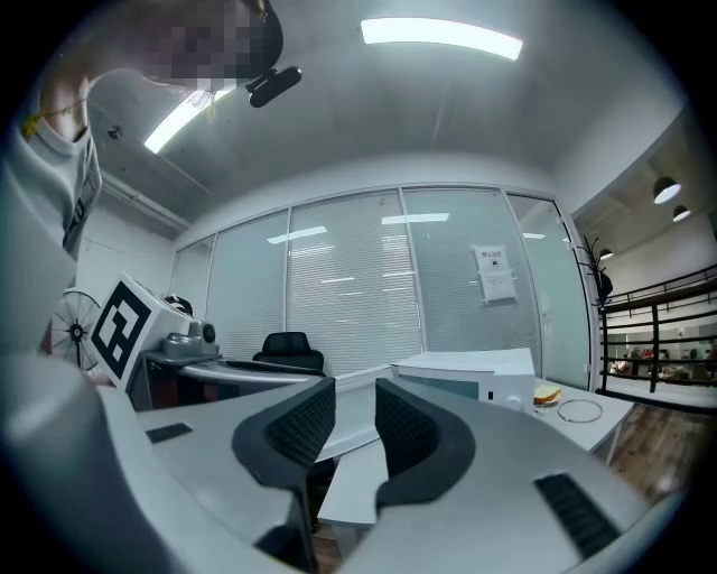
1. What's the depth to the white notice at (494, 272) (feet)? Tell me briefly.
Maybe 3.7 feet.
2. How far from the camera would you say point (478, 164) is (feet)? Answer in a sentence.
It's about 4.3 feet away.
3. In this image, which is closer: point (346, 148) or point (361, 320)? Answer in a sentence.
Pretty sure it's point (361, 320).
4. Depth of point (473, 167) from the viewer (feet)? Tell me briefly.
Maybe 4.3 feet.
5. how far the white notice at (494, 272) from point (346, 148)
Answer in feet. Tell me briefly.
Estimated: 6.5 feet.
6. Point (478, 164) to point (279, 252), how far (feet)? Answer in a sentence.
They're about 7.4 feet apart.
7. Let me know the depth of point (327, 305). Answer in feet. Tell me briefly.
Somewhere near 4.2 feet.
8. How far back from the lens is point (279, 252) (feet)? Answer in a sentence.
It's 4.7 feet away.
